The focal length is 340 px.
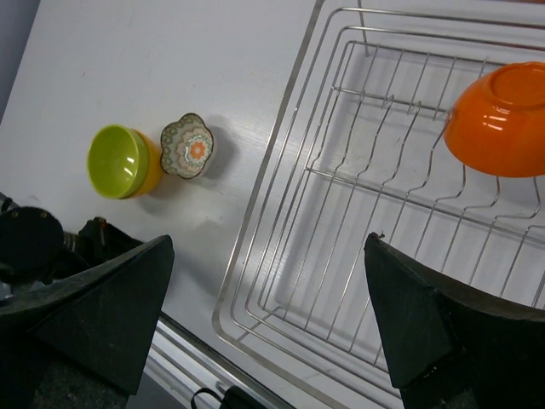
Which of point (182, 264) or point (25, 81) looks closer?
point (182, 264)

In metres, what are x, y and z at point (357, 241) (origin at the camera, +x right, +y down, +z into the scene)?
(0.097, 0.048, 0.418)

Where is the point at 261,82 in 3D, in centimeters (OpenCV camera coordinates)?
(-2.6, -17.8, 49.4)

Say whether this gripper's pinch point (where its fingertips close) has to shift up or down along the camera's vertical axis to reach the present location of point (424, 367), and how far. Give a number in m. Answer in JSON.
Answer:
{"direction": "down", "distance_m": 0.025}

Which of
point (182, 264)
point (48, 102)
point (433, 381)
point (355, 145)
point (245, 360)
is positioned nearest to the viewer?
point (433, 381)

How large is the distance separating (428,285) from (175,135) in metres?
0.50

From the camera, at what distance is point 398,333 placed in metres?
0.11

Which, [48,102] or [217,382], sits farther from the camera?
[48,102]

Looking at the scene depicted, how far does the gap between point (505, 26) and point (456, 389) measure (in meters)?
0.43

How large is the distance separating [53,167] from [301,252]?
0.56 m

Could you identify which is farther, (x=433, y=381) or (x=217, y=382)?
(x=217, y=382)

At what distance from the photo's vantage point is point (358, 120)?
0.43 metres

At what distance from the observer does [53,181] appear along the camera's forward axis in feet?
2.20

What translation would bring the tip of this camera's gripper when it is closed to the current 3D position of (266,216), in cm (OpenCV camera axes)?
(-1.2, 0.0, 32.6)

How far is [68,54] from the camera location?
2.234 ft

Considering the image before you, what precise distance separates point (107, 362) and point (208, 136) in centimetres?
44.8

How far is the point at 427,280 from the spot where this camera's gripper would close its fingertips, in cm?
7.3

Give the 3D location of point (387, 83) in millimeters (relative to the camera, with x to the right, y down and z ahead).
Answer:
(135, -150, 418)

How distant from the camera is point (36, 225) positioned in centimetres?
30.7

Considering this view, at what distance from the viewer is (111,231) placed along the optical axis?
439 mm

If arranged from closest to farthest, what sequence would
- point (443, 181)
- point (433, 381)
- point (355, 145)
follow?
point (433, 381), point (443, 181), point (355, 145)

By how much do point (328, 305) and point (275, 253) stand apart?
0.320ft

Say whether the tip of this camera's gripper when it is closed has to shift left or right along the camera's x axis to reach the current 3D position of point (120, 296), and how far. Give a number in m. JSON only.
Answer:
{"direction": "left", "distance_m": 0.044}

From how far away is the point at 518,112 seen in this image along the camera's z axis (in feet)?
0.91

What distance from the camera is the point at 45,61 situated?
71.0 cm

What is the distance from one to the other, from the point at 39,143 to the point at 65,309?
2.572ft

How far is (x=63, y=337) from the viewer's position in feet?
0.25
